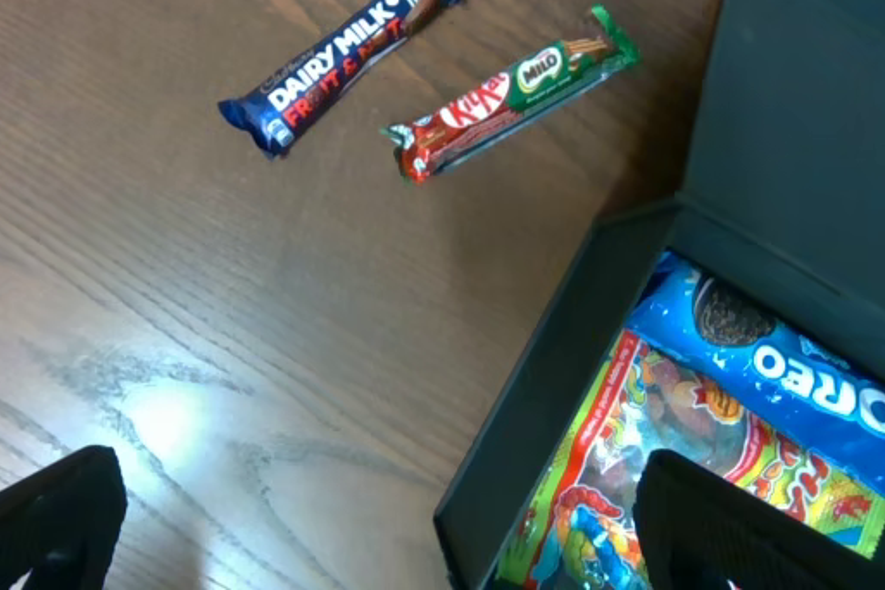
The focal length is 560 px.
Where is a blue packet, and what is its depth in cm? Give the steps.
Position in the image: (847, 418)
Endpoints: (769, 421), (818, 346)
Span in pixels = √((818 − 769)² + (421 − 346)²) = 90 px
Actual span ≈ 4.2 cm
Depth = focal length × actual span ÷ span in pixels = 560 × 4.2 ÷ 90 = 26.1 cm
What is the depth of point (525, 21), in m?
0.299
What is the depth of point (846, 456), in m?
0.265
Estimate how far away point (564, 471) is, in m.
0.271
